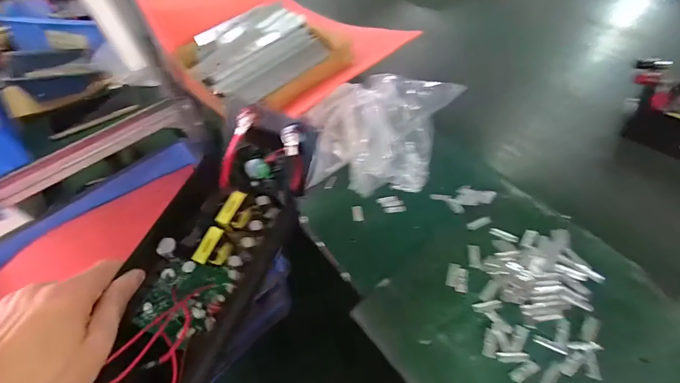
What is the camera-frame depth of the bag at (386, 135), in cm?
49.6
